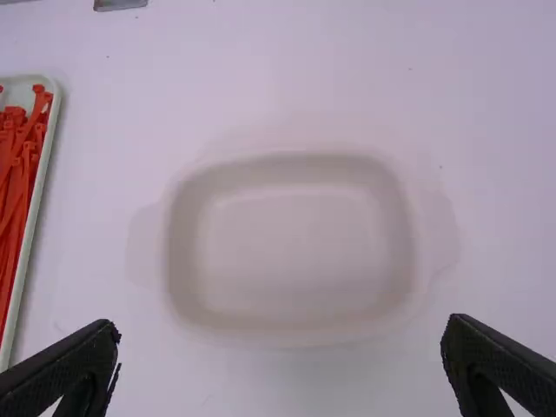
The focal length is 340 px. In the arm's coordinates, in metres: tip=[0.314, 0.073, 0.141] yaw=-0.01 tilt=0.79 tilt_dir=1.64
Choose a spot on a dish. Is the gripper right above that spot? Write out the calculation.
Dish: at (291, 244)
Going straight down, the gripper lands at: (299, 334)
Offset right in the image: about -0.007 m
Offset up in the image: about 0.069 m
Image right, in the arm's axes = (cos(yaw), sin(yaw)) = (cos(-0.01), sin(-0.01)) = (1.000, -0.010)
Image up, in the arm's axes = (-sin(yaw), cos(yaw)) = (0.010, 1.000)
Move = offset right * image right + offset up * image up = -0.007 * (1.000, -0.010) + 0.069 * (0.010, 1.000) = (-0.006, 0.069) m
Goal = tip + move = (0.314, 0.073) + (-0.006, 0.069) = (0.308, 0.142) m
Length of the move = sqrt((-0.006)^2 + 0.069^2) = 0.069 m
Lined up (within 0.02 m)? 0.069 >= 0.02, so no
